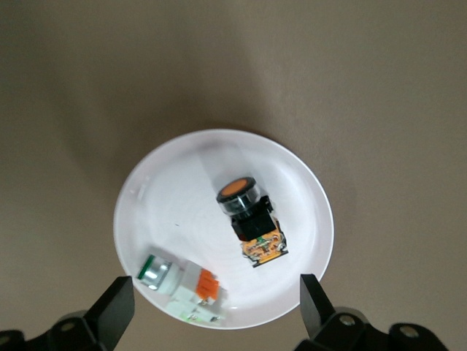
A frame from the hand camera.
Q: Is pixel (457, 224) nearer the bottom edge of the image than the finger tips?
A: No.
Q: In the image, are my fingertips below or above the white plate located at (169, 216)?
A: Below.
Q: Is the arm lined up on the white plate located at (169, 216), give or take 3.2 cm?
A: No.
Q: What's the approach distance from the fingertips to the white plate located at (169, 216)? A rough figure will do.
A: Approx. 0.09 m.
